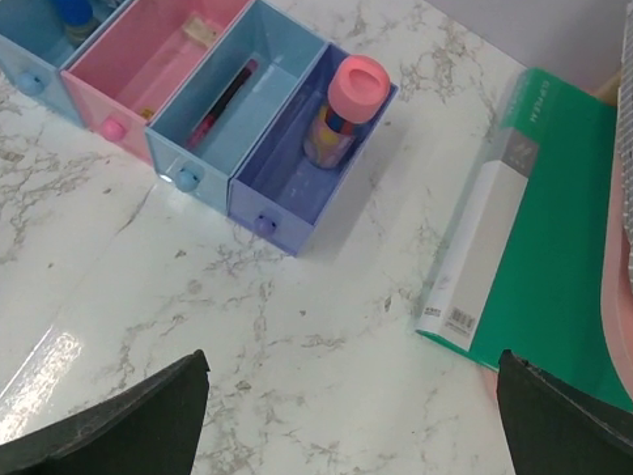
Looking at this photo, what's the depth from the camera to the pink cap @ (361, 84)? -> Around 37.9 centimeters.
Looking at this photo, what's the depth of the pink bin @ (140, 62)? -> Around 46.9 centimeters.
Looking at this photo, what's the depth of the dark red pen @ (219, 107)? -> Around 47.9 centimeters.
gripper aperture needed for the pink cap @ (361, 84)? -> Around 4.1 centimeters.
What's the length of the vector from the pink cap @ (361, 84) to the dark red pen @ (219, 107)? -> Around 16.8 centimeters.
